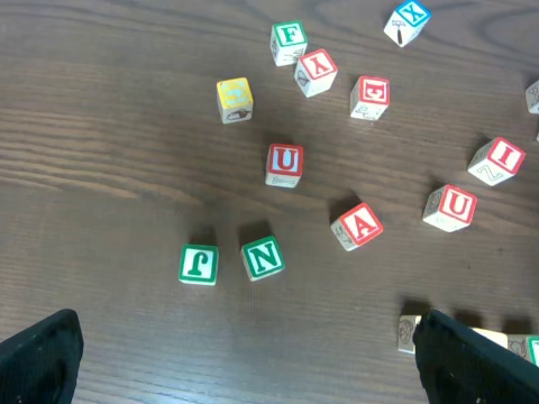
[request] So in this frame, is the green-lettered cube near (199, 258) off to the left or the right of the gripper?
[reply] Left
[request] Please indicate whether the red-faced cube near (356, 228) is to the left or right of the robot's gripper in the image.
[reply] Right
